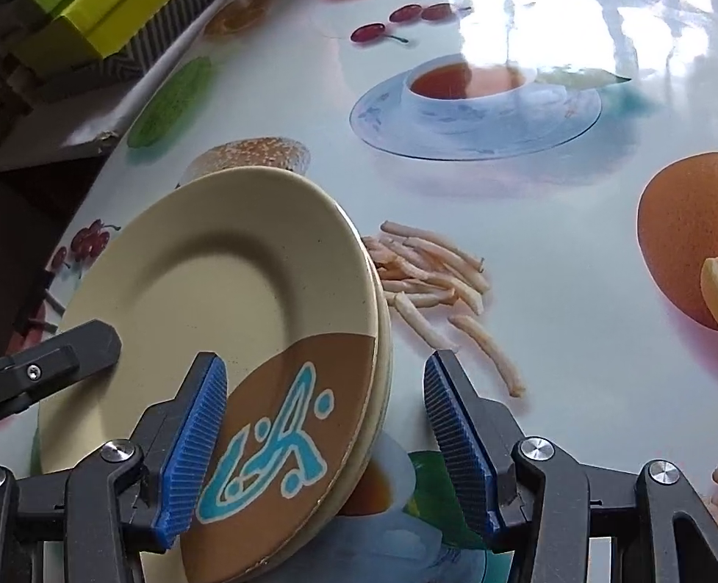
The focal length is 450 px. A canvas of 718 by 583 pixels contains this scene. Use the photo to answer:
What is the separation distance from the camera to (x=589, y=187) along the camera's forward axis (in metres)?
0.134

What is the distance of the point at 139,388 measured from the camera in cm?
14.7

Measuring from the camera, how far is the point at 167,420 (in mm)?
89

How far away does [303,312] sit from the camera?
0.407 ft

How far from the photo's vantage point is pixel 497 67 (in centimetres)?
17.4

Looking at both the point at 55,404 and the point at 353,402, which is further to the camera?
the point at 55,404

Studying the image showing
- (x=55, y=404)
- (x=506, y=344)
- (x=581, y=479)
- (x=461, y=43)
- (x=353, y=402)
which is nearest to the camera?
(x=581, y=479)

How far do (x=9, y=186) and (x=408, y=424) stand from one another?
1036 millimetres

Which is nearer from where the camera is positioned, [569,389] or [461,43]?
[569,389]

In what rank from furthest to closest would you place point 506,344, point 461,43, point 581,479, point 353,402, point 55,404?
point 461,43 > point 55,404 > point 506,344 > point 353,402 > point 581,479

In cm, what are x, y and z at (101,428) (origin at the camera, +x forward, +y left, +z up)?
(14.3, 9.3, -5.3)

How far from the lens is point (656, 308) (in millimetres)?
109

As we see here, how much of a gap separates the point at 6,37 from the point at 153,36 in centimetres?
48.3

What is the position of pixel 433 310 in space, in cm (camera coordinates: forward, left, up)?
(14.0, -2.3, -0.6)

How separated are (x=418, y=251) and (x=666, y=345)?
0.086 m

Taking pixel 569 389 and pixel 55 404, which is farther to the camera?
pixel 55 404

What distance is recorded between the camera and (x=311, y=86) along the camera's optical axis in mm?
220

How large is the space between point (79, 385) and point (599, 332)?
0.181 meters

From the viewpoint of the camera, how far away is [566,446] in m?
0.106

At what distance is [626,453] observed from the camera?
0.098m

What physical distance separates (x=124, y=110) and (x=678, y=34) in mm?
412

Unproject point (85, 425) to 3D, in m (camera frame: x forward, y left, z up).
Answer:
(0.142, 0.101, -0.053)

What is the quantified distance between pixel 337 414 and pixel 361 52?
0.634ft
